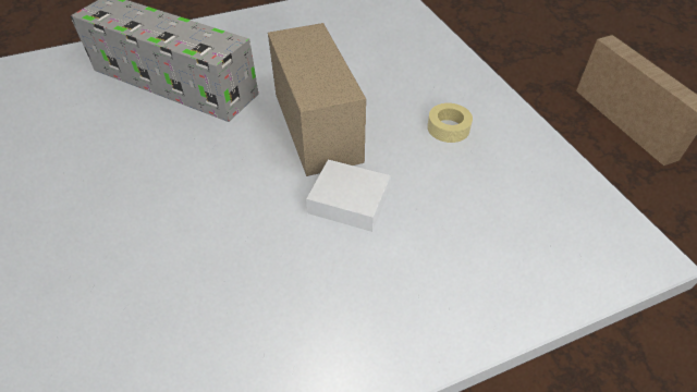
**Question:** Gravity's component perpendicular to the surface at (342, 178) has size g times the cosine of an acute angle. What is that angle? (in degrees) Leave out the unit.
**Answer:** 0

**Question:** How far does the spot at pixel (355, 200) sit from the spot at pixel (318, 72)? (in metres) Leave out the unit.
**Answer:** 0.15

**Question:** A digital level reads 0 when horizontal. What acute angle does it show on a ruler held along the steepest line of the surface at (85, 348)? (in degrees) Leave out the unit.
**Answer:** 0

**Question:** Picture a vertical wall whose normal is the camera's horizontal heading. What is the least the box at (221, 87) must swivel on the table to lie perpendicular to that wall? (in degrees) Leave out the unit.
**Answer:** 61

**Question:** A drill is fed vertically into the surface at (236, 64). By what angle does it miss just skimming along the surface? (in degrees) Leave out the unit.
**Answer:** 0

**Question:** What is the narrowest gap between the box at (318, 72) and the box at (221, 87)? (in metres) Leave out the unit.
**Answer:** 0.02

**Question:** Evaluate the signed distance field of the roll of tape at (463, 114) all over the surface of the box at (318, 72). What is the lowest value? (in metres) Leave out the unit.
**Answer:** 0.09

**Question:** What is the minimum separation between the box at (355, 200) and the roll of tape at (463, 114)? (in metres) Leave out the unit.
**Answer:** 0.11

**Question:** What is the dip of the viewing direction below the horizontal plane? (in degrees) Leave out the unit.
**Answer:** 48

